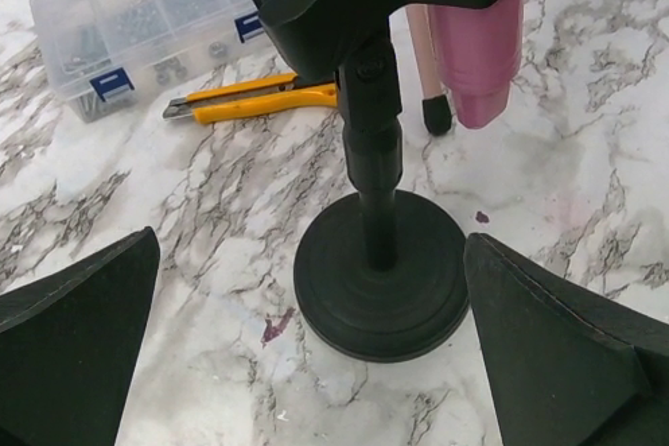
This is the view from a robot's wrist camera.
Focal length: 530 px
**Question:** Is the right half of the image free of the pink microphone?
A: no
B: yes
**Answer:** A: no

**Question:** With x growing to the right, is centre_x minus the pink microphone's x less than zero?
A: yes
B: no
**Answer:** A: yes

